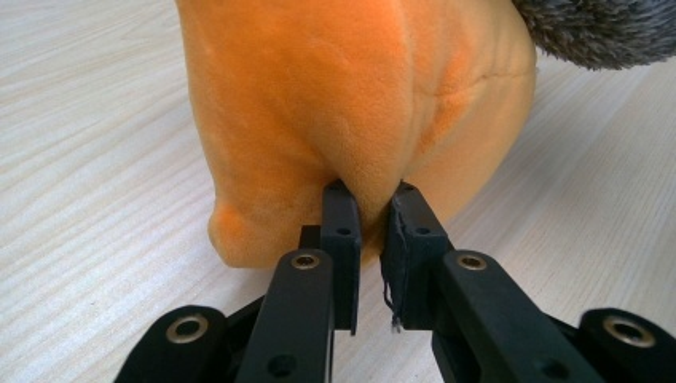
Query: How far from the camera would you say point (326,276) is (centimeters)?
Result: I'd estimate 6.6 centimeters.
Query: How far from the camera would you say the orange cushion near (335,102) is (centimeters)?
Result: I'd estimate 9.3 centimeters.
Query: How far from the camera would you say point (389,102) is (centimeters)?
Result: I'd estimate 8.6 centimeters.
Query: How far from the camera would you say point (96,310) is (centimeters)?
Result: I'd estimate 13.1 centimeters.
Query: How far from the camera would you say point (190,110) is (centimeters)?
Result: I'd estimate 18.8 centimeters.
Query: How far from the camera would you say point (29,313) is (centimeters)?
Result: I'd estimate 12.8 centimeters.
